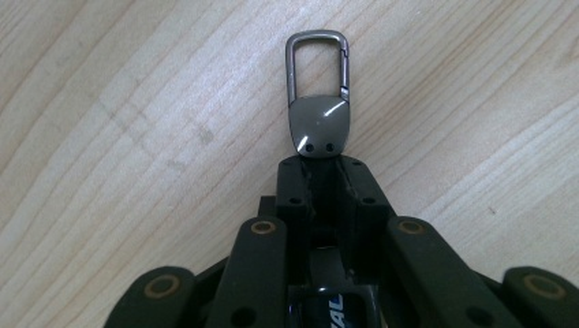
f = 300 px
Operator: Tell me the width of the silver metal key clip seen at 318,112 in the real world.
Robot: 0.8 inches.
